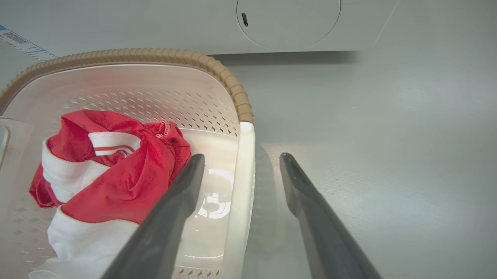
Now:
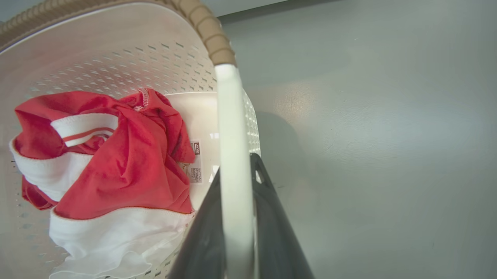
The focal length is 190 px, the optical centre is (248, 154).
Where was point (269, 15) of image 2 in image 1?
[235, 61]
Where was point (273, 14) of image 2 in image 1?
[240, 61]
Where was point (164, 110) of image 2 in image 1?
moved
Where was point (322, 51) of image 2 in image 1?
[298, 113]
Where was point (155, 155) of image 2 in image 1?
moved
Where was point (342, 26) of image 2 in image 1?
[326, 87]
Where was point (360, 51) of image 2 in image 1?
[349, 121]
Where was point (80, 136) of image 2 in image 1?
moved
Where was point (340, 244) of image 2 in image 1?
out of view
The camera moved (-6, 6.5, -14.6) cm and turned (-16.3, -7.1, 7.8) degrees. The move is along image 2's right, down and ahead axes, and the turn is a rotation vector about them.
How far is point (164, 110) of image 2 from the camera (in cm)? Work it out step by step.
Match in image 1: it moved, so can't triangulate
Estimated depth: about 20.1 cm
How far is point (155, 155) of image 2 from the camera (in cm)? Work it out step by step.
Match in image 1: it moved, so can't triangulate
Estimated depth: about 18.3 cm
